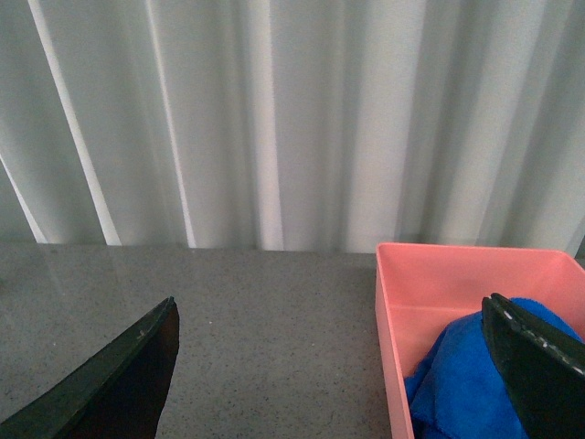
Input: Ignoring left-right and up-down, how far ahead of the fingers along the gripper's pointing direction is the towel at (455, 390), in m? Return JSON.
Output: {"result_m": 0.135}
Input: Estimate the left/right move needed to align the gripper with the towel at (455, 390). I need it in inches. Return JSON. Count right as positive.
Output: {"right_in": 5.6}
